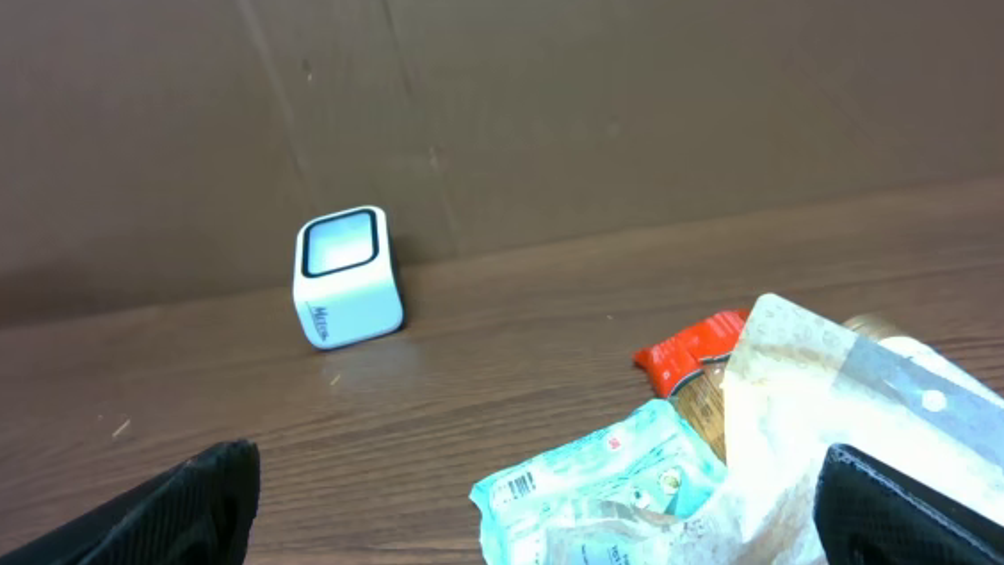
Question: Hey, which is nearer the camera, the white barcode scanner or the teal packet? Tell me briefly.
Answer: The nearer one is the teal packet.

Question: The white barcode scanner — how wide is it in reality, in cm? Tell me briefly.
Answer: Best guess: 8.9 centimetres.

Question: Please give distance of the teal packet at (643, 464) from the white barcode scanner at (348, 298). In cm, please. Tell me briefly.
Answer: My estimate is 32.2 centimetres.

